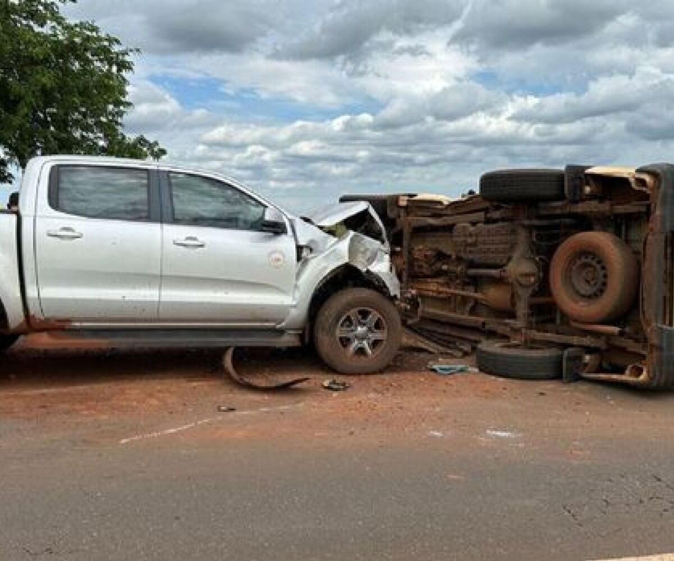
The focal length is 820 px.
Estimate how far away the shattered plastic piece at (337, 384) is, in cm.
733.2
